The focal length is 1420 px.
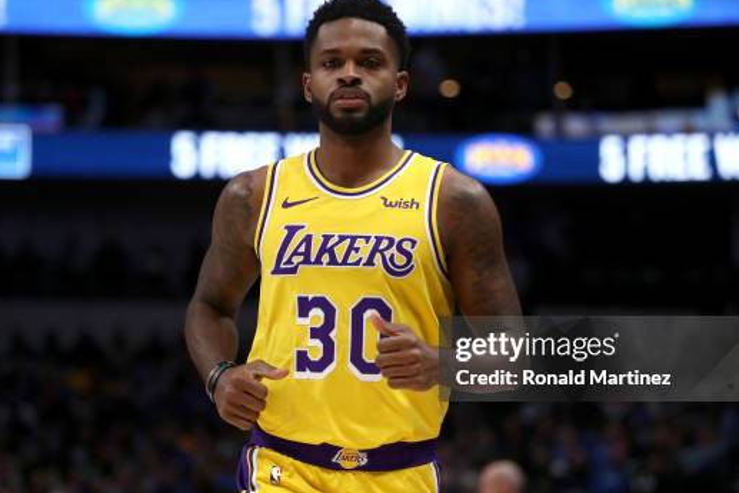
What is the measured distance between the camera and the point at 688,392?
409 cm

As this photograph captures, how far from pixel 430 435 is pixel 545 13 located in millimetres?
12637

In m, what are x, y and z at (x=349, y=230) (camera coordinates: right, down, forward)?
(-0.06, -0.04, 4.02)

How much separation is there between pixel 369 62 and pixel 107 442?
11.2 metres

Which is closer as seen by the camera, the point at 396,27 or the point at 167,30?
the point at 396,27

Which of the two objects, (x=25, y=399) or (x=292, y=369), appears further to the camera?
(x=25, y=399)

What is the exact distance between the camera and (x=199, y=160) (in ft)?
50.8

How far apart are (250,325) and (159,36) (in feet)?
13.6

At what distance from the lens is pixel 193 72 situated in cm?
2134

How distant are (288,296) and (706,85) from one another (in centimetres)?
1746

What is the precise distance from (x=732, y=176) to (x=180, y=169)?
233 inches

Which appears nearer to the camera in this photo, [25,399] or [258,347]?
[258,347]

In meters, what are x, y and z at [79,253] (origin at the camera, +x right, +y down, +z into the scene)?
(-4.11, 0.10, 20.05)

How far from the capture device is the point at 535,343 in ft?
13.0

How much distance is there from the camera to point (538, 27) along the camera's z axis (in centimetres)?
1623

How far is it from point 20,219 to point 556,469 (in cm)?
1010

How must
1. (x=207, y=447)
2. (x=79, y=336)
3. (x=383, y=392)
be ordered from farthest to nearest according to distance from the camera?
(x=79, y=336)
(x=207, y=447)
(x=383, y=392)

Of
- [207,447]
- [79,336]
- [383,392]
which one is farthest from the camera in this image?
[79,336]

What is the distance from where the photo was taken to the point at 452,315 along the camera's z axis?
13.4ft

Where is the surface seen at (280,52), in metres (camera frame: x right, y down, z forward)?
(-1.18, -2.59, 18.93)

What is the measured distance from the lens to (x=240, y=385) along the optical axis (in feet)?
12.7

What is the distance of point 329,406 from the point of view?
3956 mm

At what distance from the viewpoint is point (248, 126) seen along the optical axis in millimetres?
15819
